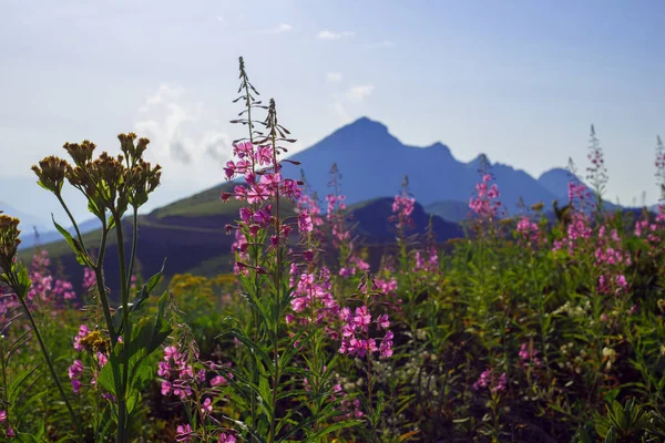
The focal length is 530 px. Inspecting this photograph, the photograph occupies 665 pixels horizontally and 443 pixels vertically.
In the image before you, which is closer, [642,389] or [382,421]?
[382,421]

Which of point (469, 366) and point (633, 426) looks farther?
point (469, 366)

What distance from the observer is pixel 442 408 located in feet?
15.7

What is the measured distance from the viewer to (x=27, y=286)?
2.35 m

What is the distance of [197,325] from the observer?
716 centimetres

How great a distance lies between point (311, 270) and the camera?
4.22m

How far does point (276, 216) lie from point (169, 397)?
11.3 ft

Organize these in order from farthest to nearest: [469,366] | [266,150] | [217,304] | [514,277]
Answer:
[217,304] → [514,277] → [469,366] → [266,150]

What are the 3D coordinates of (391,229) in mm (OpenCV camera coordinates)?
(719, 101, 6477)

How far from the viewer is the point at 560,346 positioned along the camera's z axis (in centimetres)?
586

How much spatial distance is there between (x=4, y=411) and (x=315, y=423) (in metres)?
1.80

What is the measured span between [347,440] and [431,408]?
0.87 metres

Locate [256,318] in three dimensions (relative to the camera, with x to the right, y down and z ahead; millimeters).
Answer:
(-434, 554, 3051)

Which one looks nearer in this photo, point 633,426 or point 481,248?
point 633,426

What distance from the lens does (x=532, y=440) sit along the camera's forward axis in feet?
15.2

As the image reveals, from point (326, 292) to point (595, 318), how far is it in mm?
3157

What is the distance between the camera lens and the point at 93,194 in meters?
2.19

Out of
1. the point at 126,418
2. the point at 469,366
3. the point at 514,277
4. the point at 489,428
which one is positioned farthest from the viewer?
the point at 514,277

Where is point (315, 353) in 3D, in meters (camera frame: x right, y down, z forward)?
(-0.10, 0.81, 3.26)

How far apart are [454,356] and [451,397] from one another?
61cm

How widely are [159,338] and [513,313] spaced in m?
4.92

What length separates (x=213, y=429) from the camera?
2.85 m

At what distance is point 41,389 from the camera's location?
4.89m
